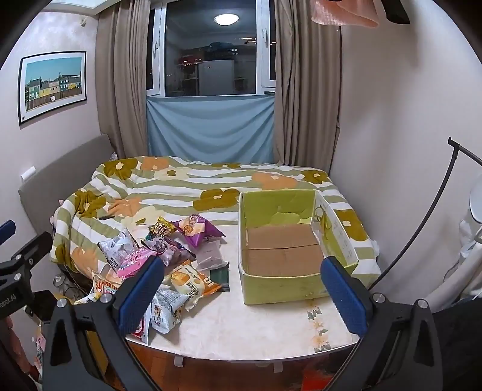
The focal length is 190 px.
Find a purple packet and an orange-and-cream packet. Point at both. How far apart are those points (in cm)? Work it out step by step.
Purple packet: pixel (195, 227), depth ≈ 49.9 cm
Orange-and-cream packet: pixel (186, 280), depth ≈ 37.8 cm
Gap across the image ≈ 10.7 cm
Depth gap = 49.9 - 37.8 = 12.1 cm
Distance = √(gap across the image² + depth gap²) = √(10.7² + 12.1²) = 16.2 cm
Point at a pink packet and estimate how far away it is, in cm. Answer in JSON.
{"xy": [134, 261], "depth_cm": 38.7}
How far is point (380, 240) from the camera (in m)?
0.834
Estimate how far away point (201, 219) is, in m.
0.514
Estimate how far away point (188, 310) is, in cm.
33.6
